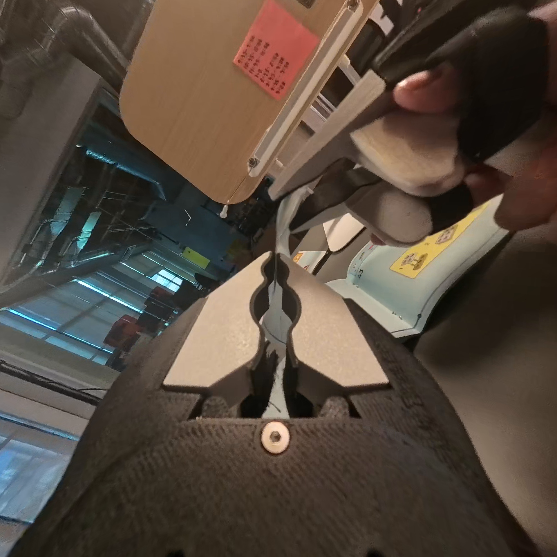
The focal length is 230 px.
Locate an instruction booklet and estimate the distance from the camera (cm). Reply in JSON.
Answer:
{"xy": [422, 289], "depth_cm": 17.3}

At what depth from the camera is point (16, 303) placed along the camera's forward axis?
11.465 feet

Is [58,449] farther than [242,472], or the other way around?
[58,449]

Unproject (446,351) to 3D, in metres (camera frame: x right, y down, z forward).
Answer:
(0.103, 0.044, 0.143)

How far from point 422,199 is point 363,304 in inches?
4.34

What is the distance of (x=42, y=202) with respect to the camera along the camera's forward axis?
226.8 centimetres

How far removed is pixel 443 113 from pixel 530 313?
10.8 centimetres

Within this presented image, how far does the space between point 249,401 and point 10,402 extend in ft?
12.301

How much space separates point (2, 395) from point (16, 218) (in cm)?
185.8

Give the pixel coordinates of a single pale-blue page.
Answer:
(276,304)

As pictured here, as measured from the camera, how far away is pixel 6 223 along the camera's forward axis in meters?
2.227

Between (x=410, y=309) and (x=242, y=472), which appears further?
(x=410, y=309)

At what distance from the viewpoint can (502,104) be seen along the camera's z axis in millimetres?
82

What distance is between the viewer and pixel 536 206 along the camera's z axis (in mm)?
102

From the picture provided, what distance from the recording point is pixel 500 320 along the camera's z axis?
0.129 metres

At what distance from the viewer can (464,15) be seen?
83 millimetres

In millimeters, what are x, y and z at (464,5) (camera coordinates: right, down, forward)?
(64, -95, 81)

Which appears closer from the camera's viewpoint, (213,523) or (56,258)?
(213,523)

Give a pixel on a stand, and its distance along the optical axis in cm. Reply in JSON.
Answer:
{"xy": [211, 99], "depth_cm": 31.4}

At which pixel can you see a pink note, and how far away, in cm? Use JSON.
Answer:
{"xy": [271, 54], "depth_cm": 28.9}

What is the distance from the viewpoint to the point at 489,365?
12.2 cm
